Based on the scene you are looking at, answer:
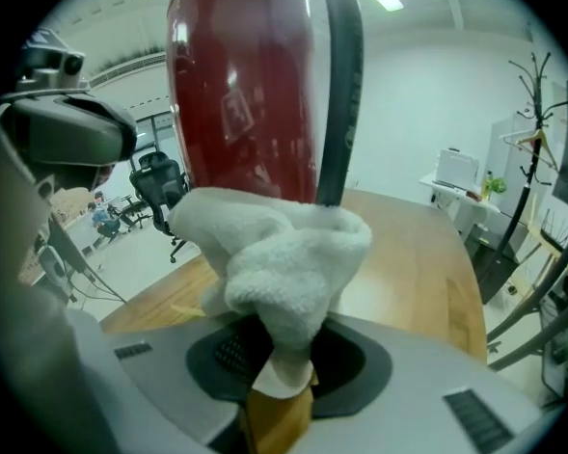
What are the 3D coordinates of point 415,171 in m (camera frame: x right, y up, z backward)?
(1.793, 0.789, -1.501)

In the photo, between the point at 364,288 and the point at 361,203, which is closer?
the point at 364,288

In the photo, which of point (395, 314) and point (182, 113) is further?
point (395, 314)

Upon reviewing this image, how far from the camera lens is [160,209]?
1159mm

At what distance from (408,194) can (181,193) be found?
2.824 m

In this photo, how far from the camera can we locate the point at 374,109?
5.271 ft

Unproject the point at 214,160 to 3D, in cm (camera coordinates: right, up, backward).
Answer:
(-4.5, 4.3, -8.5)

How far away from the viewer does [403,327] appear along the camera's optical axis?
15.1cm

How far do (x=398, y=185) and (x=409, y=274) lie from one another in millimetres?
2245

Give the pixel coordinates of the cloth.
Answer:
[274, 266]

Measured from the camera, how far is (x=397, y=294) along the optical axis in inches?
7.97

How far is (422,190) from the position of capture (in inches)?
58.70

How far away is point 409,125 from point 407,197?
1.015 metres

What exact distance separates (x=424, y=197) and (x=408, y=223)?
6.316ft

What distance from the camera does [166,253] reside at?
1773 millimetres

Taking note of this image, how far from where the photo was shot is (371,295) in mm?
217

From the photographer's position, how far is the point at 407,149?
1.487 meters

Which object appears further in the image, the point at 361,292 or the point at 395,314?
the point at 361,292
